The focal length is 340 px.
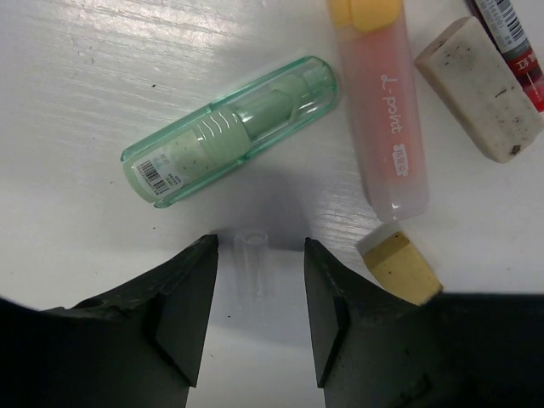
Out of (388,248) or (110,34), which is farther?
(388,248)

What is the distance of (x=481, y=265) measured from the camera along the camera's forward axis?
161mm

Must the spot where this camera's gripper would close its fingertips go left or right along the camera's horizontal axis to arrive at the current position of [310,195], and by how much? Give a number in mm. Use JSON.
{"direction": "right", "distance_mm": 23}

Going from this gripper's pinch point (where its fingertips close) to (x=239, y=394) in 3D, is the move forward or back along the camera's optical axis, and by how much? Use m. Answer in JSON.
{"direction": "forward", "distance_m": 0.039}

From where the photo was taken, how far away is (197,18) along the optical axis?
0.379 feet

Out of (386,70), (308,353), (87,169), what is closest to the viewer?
(386,70)

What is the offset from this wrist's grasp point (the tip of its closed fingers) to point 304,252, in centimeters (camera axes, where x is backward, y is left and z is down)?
(0.2, -2.0, 0.3)

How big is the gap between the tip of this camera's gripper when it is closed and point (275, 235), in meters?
0.009

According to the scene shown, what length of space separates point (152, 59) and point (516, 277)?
0.193 meters

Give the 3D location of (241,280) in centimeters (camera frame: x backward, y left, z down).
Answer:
(-15.9, 1.4, 3.5)

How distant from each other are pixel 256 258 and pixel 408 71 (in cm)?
9.8

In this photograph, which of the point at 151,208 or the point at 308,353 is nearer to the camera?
the point at 151,208

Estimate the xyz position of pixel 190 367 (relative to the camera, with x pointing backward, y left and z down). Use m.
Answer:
(-0.106, 0.026, 0.051)

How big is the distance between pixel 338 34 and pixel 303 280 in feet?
0.347

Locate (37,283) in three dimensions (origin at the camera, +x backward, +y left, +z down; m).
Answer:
(-0.155, 0.110, 0.036)

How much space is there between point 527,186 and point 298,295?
11.4 cm

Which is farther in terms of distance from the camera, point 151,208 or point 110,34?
point 151,208

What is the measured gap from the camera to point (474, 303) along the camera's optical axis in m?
0.034

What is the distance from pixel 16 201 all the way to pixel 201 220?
78mm

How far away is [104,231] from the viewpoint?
0.478 feet

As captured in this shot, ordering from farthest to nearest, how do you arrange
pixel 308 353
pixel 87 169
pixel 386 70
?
pixel 308 353
pixel 87 169
pixel 386 70

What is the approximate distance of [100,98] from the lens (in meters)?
0.125

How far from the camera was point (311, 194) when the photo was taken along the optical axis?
143mm

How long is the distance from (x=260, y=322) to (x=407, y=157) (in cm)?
10.5

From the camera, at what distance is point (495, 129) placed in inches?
4.91

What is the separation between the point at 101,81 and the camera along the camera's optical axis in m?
0.122

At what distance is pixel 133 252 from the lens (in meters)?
0.150
